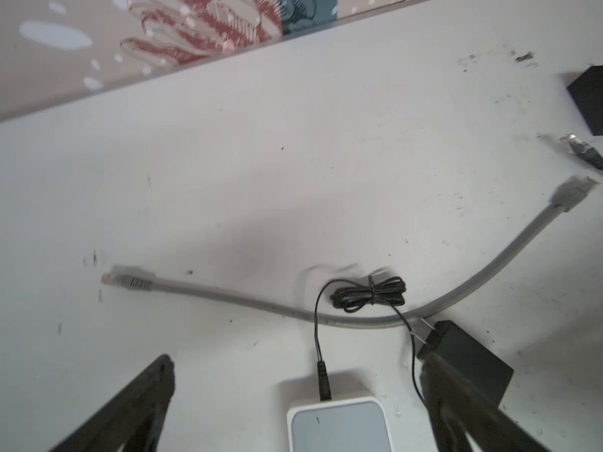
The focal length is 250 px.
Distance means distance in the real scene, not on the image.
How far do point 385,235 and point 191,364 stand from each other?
20.3 centimetres

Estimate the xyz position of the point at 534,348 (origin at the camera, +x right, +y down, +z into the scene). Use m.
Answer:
(0.188, 0.092, 0.211)

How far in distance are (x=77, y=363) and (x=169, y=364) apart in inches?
7.81

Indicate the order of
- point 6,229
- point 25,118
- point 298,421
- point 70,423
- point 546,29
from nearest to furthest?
point 298,421, point 70,423, point 6,229, point 25,118, point 546,29

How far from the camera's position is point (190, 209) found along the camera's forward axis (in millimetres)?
263

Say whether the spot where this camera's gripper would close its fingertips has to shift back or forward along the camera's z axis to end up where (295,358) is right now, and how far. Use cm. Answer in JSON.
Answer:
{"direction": "forward", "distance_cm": 11.8}

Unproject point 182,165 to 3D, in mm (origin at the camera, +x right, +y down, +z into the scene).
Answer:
(-134, -64, 282)

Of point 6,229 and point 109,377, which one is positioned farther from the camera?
point 6,229

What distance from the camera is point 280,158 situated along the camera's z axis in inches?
11.08

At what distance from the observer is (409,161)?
0.276 metres

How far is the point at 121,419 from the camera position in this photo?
6.7 cm

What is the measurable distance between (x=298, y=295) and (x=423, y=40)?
35.4cm

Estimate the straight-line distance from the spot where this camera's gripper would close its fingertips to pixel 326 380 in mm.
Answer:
119

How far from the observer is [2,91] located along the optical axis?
32.1 centimetres

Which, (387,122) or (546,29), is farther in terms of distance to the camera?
(546,29)

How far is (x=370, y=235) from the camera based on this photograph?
0.813 feet

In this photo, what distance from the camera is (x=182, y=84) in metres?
0.325

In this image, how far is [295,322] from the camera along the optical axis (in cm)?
22.2

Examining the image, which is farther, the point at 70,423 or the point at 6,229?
the point at 6,229

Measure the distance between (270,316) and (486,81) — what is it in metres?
0.359

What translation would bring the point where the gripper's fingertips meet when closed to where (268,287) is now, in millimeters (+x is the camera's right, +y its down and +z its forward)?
(-28, 3, 138)

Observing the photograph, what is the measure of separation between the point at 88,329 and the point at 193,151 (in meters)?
0.190

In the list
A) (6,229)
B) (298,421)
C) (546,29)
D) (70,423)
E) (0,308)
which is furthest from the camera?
(546,29)

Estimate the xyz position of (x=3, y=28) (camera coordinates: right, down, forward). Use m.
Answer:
(-0.339, -0.210, 0.274)

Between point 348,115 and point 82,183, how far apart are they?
31.2 cm

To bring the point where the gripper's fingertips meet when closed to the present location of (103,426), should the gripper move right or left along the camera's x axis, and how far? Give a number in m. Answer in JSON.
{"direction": "left", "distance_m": 0.046}

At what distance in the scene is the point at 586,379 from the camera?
0.203 meters
